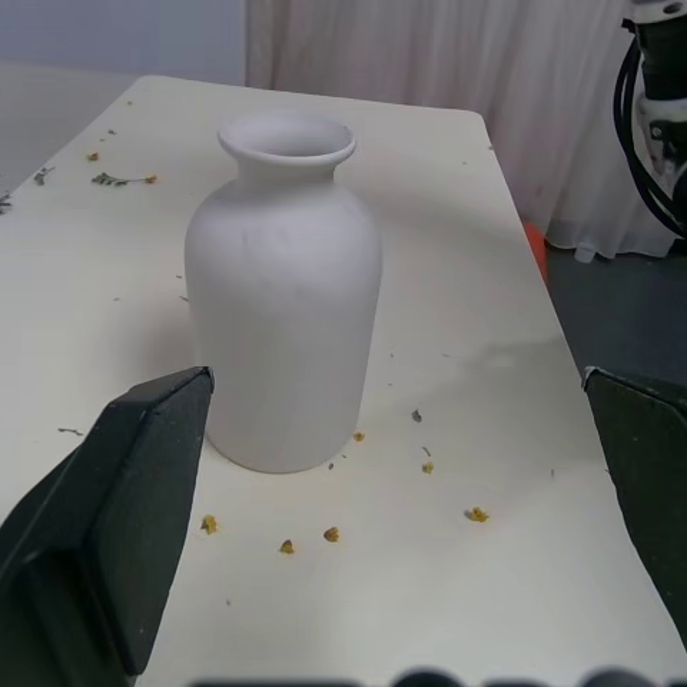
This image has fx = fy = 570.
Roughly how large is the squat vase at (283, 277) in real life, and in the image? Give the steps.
True size: about 14.3 cm
Endpoints: (283, 109), (283, 473)
Apparent size = 473 - 109 = 364 px
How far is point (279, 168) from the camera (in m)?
0.178
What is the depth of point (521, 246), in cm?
42.1
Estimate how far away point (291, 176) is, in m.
0.181
